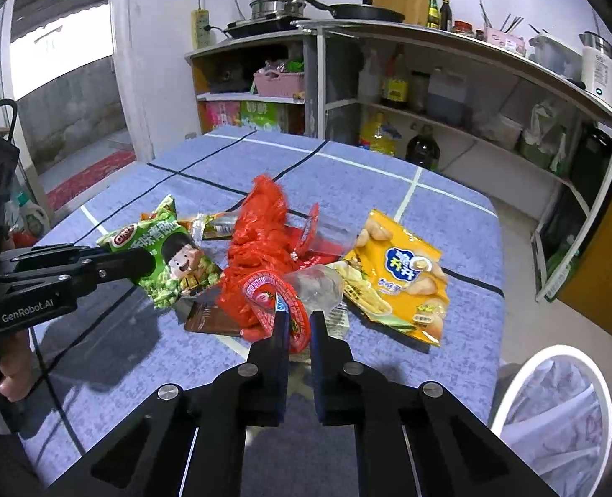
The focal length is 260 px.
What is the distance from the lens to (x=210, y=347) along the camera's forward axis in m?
0.165

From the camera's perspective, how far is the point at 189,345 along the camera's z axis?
165 millimetres

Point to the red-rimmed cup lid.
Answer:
(275, 304)

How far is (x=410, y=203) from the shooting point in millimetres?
300

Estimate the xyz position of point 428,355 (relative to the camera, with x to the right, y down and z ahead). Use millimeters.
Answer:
(89, 77, 161)

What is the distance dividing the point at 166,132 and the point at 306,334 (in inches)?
52.81

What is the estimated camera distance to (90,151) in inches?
78.40

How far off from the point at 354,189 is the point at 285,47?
0.891 meters

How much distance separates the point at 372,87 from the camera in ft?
2.910

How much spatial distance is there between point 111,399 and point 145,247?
11.9cm

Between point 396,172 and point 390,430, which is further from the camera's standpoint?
point 396,172

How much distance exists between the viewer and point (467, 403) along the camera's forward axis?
5.07 inches

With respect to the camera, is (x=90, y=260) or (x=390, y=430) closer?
(x=390, y=430)

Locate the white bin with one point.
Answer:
[549,425]

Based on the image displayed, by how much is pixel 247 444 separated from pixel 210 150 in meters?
0.458

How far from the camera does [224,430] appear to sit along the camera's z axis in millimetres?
49

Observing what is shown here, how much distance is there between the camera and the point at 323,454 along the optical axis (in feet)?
0.376

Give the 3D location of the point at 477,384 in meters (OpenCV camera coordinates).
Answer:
(0.127, 0.097, 0.138)

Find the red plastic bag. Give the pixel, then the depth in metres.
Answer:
(258, 234), 0.172 metres
